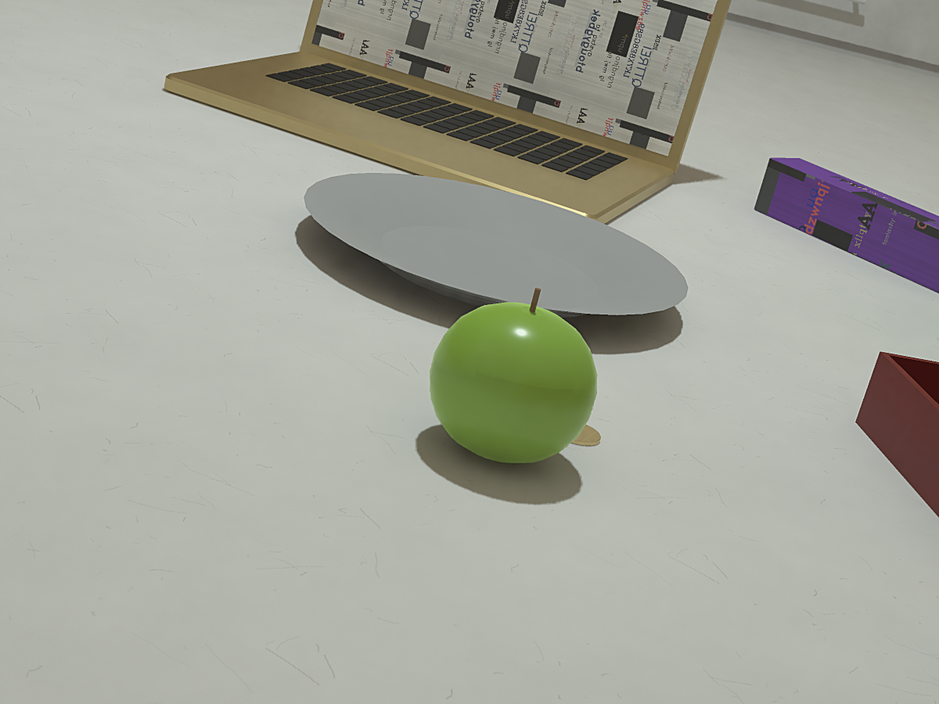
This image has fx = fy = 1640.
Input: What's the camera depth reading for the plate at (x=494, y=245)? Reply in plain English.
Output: 3.2ft.
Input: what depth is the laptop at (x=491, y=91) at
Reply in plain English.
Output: 4.3ft or so.
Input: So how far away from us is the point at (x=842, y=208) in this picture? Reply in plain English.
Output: The depth is 4.0ft.
